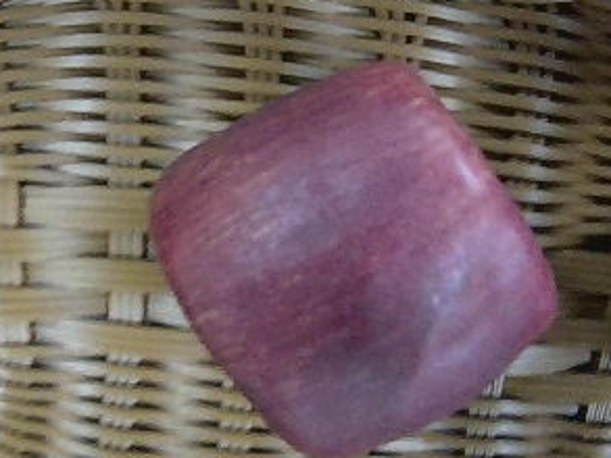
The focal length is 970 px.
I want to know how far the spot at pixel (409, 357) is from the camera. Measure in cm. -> About 17.6 cm.
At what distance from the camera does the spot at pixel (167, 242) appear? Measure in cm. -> Approximately 18.0 cm.
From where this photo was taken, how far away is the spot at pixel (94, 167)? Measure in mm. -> Looks like 229 mm.
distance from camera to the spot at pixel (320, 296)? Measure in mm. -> Somewhere near 173 mm.
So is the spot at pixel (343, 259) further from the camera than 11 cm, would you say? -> Yep
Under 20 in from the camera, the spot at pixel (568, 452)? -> Yep
